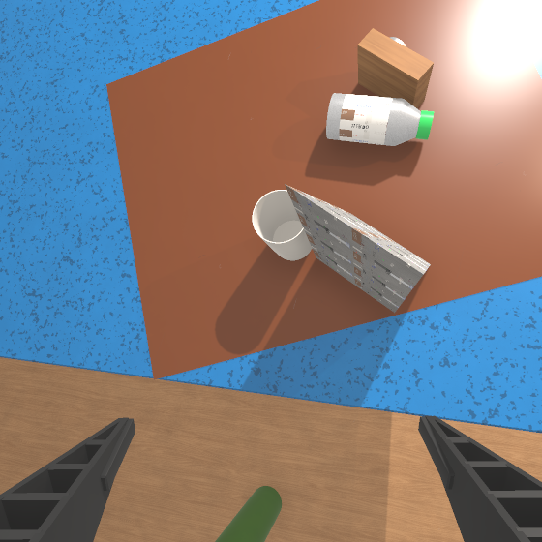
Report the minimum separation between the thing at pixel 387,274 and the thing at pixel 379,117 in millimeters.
83
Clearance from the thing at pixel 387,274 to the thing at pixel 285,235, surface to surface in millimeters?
7
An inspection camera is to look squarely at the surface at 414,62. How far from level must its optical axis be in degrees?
90
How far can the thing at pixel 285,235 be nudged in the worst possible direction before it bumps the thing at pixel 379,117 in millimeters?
100
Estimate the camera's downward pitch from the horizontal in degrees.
73
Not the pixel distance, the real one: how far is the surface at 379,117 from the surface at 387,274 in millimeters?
219
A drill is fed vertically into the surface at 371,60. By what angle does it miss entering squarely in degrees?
90
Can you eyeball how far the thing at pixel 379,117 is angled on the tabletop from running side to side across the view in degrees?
14
